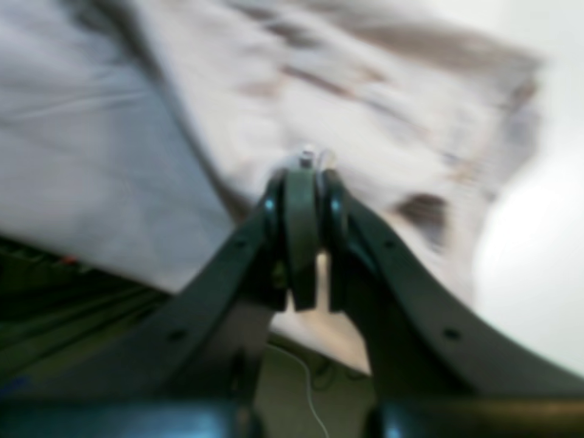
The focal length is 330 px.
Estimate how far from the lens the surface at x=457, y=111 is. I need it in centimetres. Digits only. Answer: 20
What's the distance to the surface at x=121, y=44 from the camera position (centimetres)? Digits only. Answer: 18
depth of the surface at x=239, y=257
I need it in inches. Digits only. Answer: 3
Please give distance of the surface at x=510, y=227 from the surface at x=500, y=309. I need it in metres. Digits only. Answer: 0.05
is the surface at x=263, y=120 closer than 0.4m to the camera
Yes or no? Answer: yes
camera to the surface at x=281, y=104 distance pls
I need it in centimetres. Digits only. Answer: 19
